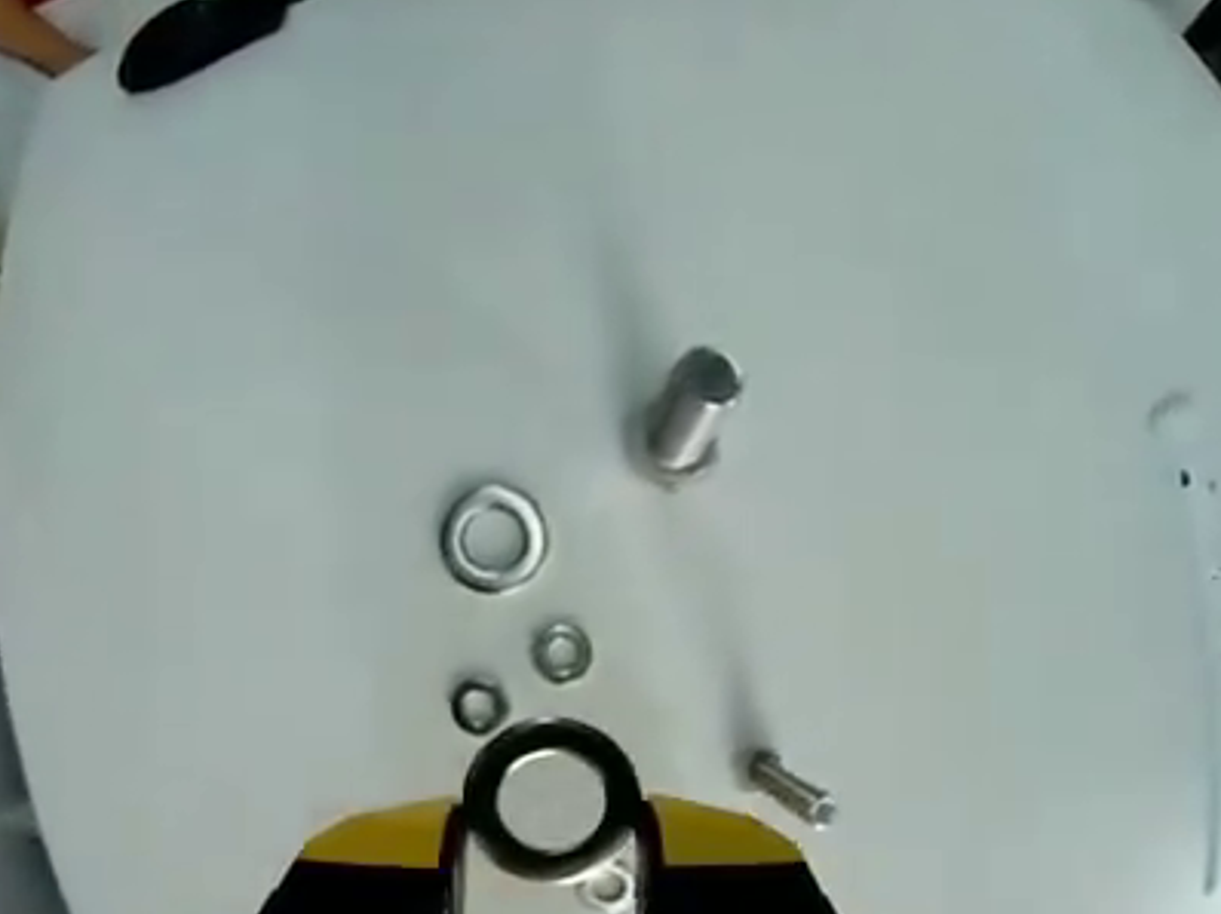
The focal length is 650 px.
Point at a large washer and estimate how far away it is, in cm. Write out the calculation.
Pixel: (492, 535)
Opposite edges: (495, 483), (495, 593)
Size in pixels = 593 - 483 = 110 px
Real size ~ 3.8 cm
Distance from the camera = focal length * real size / size in pixels = 650 * 3.8 / 110 = 22.5 cm
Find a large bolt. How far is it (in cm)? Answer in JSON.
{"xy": [691, 406], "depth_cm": 16.6}
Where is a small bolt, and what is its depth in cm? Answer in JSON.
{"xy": [793, 789], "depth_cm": 16.4}
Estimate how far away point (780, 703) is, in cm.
20.9
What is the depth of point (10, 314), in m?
0.26
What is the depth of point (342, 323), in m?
0.24
